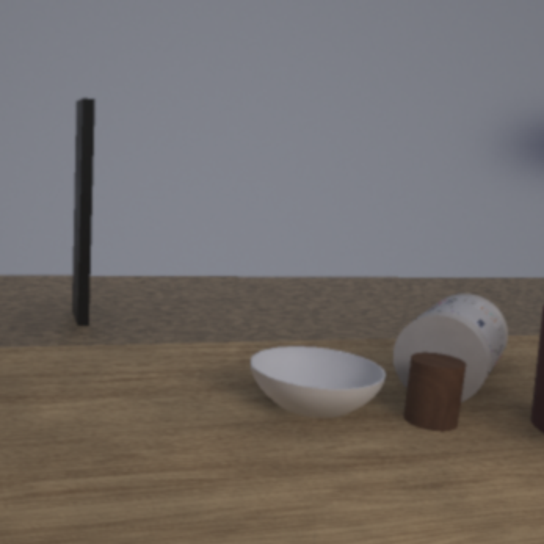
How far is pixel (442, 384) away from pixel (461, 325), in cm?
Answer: 5.6
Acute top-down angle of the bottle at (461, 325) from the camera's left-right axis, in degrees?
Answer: 65
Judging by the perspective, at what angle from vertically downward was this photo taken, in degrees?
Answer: 80
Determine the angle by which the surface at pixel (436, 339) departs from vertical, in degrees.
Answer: 0
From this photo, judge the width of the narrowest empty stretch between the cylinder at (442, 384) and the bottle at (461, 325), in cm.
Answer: 1.7
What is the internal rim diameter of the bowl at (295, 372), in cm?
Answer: 8.7
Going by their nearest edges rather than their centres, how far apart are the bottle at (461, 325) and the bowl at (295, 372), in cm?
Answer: 2.0
